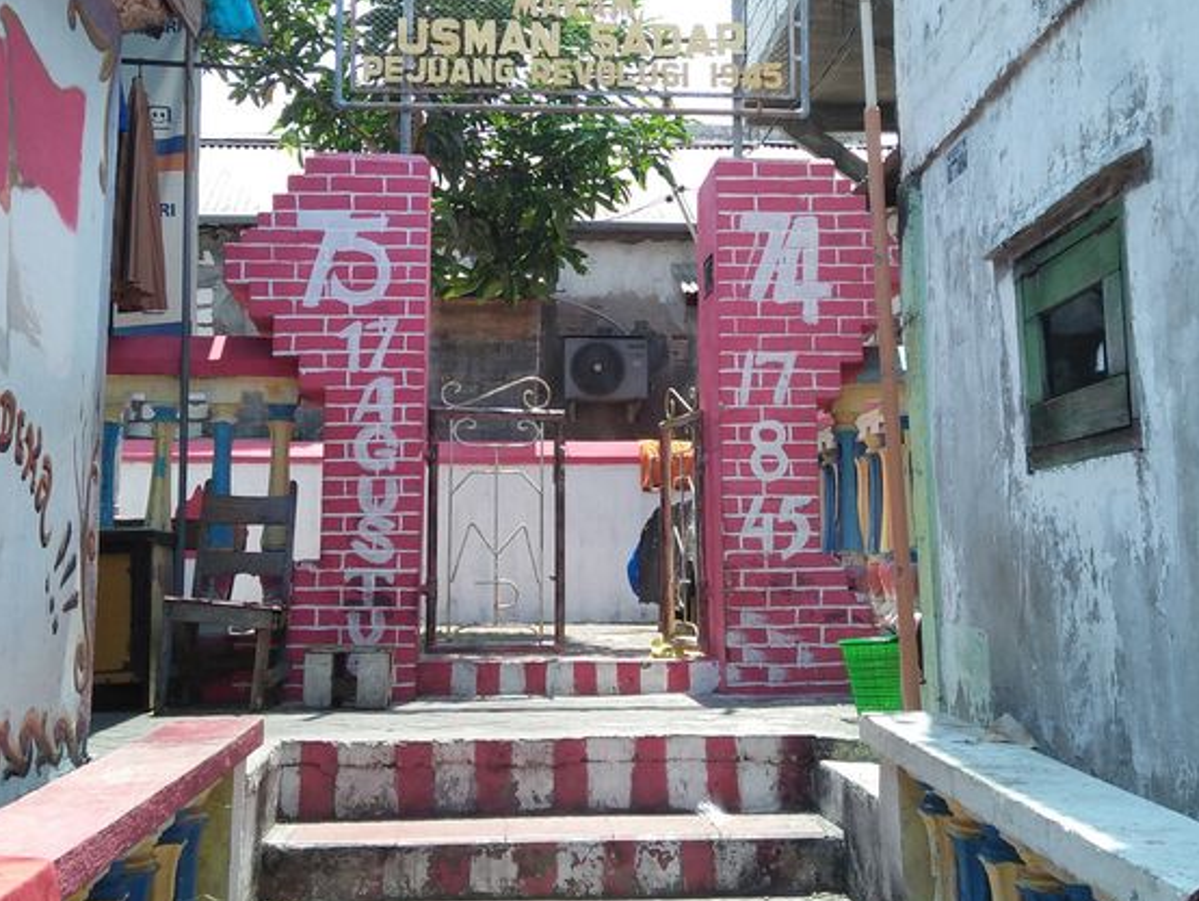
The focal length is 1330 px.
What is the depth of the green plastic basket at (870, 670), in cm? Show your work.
Endpoints: (870, 636), (870, 713)
True size ≈ 30.5 cm
Size in the image = 713 - 636 = 77 px
Depth = focal length · true size / size in the image = 1330 · 30.5 / 77 = 526.8 cm
